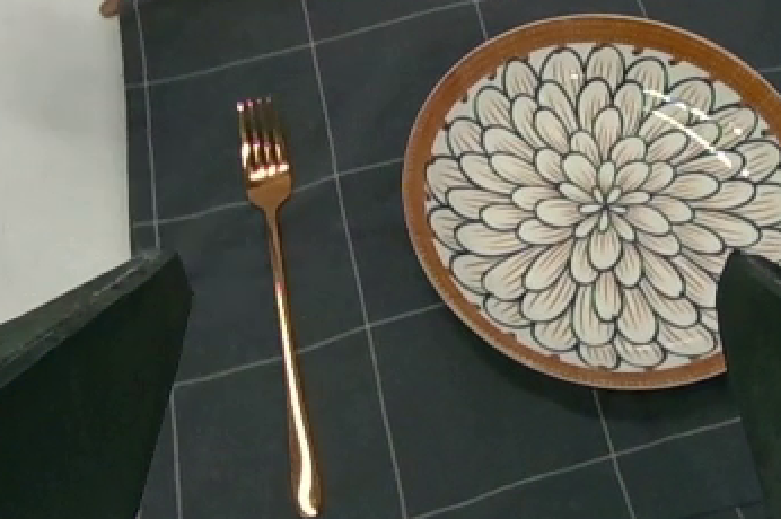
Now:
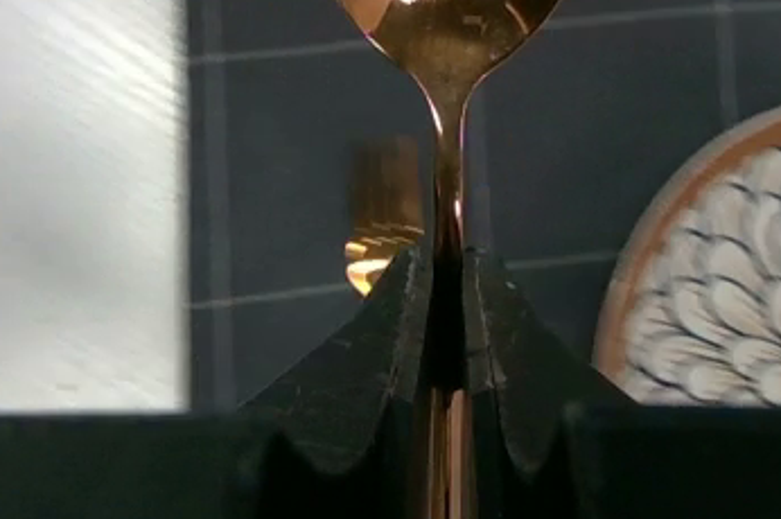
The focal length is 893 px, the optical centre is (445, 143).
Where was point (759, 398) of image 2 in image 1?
[541, 222]
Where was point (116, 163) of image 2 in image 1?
[80, 156]
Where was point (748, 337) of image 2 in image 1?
[525, 186]
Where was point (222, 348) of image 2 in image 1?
[156, 253]
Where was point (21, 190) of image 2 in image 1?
[17, 182]
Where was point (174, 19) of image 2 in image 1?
[116, 69]
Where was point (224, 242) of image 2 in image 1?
[154, 189]
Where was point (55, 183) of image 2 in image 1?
[40, 174]
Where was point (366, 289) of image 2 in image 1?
on the gripper
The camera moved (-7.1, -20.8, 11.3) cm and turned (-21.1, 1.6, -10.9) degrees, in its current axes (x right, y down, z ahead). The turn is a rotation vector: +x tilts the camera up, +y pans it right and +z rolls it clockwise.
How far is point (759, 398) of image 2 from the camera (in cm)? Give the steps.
In image 1: (541, 222)
Lens distortion: small
Corrected for the turn = (541, 222) rotated by (21.1, -1.6, 10.9) degrees = (533, -96)
Parallax in y = -96 - 398 = -494 px
Pixels from centre = -96 - 143 = -239 px
Depth = (focal length · move down - pixels from centre · move ahead) / parallax = (893 · (-20.8) - (-239) · 11.3) / (-494) = (-18574.4 - (-2700.7)) / (-494) = -15873.7 / (-494) = 32.1 cm
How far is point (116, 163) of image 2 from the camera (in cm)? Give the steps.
In image 1: (80, 156)
Lens distortion: small
Corrected for the turn = (80, 156) rotated by (21.1, -1.6, 10.9) degrees = (57, -268)
Parallax in y = -268 - 163 = -431 px
Pixels from centre = -268 - 143 = -411 px
Depth = (focal length · move down - pixels from centre · move ahead) / parallax = (893 · (-20.8) - (-411) · 11.3) / (-431) = (-18574.4 - (-4644.3)) / (-431) = -13930.1 / (-431) = 32.3 cm
